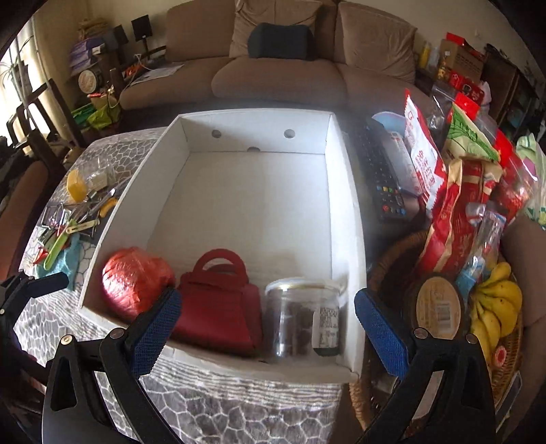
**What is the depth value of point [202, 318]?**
19.7 centimetres

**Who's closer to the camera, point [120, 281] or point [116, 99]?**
point [120, 281]

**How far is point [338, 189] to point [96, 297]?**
37.1 centimetres

